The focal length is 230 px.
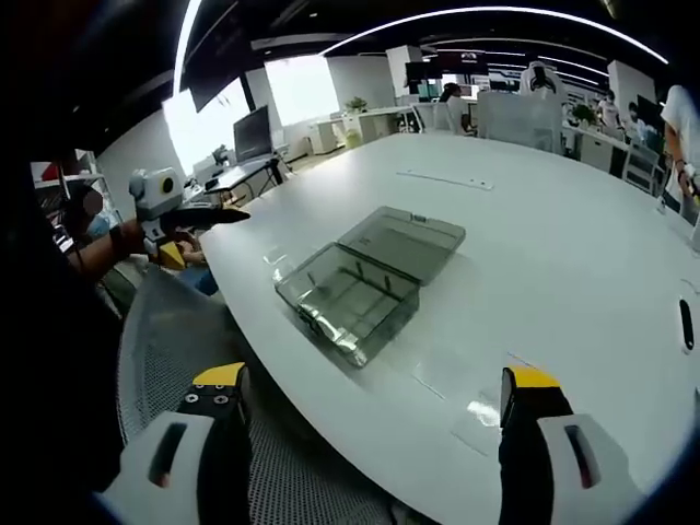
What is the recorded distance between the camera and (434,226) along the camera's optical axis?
0.341 meters

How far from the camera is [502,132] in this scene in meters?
0.878

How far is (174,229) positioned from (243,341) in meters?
0.218

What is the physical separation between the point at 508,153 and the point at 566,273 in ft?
2.213

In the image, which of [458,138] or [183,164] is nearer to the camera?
[458,138]

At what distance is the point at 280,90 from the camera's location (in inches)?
136.24

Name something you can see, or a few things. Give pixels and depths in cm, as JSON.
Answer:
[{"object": "lid", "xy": [407, 242], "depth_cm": 34.5}]

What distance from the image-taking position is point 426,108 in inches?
72.33

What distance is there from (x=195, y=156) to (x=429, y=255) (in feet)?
14.020

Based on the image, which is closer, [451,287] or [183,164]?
[451,287]

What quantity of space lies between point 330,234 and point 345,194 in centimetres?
20.0

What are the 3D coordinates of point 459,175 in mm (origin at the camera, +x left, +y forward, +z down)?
(-259, 579, -254)

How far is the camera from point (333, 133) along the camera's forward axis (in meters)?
4.149

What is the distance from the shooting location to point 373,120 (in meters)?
3.709

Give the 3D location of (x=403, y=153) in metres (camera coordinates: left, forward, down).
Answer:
(-0.139, 0.834, -0.446)

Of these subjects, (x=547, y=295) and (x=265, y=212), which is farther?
(x=265, y=212)

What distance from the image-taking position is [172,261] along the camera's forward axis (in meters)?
0.186

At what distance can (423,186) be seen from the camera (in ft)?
1.819
